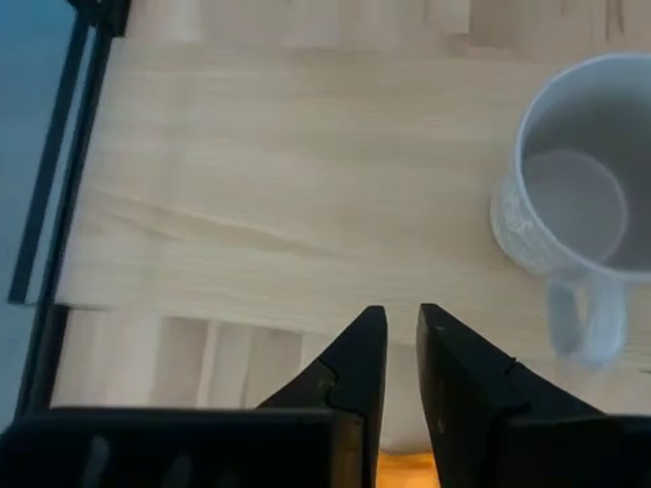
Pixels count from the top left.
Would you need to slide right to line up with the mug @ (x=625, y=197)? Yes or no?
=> Yes.
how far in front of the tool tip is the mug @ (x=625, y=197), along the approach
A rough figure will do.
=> The mug @ (x=625, y=197) is 0.16 metres ahead.
